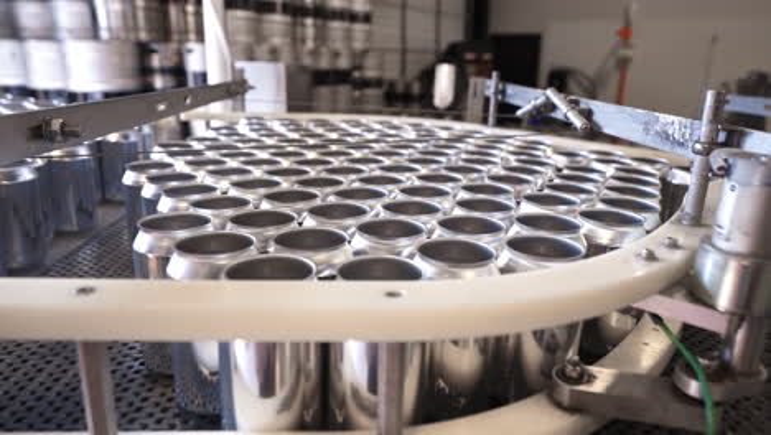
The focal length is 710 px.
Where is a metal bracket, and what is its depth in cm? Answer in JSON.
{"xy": [625, 396], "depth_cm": 45.8}
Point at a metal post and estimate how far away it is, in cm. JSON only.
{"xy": [704, 157], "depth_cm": 52.2}
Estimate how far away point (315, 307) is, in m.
0.394
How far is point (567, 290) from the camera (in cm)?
42.5
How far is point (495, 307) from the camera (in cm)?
40.4
